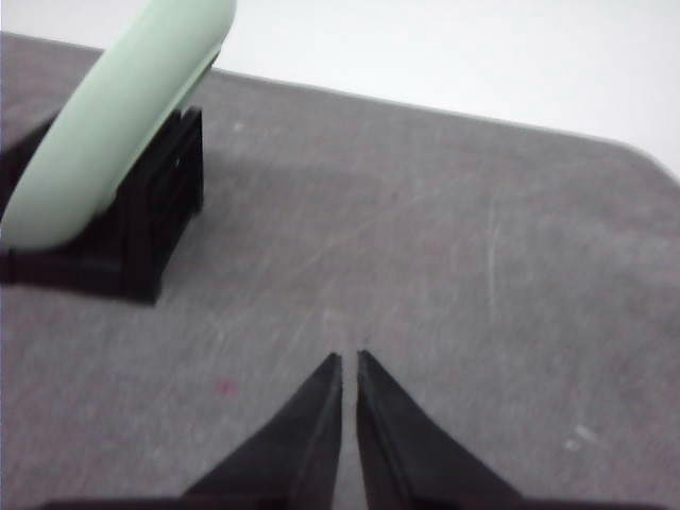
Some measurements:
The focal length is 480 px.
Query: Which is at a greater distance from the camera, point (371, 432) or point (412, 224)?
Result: point (412, 224)
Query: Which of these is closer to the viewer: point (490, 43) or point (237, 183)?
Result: point (237, 183)
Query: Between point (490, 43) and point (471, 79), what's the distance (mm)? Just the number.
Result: 50
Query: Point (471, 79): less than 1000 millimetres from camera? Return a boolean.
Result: true
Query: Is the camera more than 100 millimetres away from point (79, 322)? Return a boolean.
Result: true
